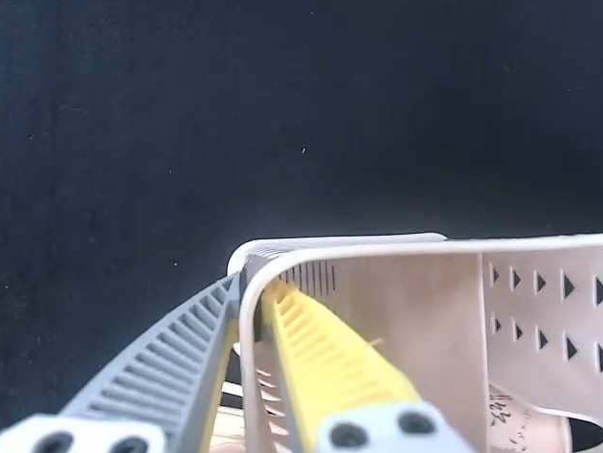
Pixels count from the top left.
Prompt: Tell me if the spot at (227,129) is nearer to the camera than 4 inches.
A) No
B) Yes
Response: A

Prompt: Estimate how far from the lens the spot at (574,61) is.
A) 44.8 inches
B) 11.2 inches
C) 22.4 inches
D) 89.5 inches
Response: B

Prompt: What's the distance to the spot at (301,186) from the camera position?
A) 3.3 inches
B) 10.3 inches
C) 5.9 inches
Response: B

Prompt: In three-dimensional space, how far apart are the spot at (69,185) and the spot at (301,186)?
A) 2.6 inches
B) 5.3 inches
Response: B

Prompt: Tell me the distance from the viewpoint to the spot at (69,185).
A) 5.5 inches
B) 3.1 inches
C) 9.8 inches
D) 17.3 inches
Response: C

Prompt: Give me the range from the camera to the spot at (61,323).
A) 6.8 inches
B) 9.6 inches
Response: B

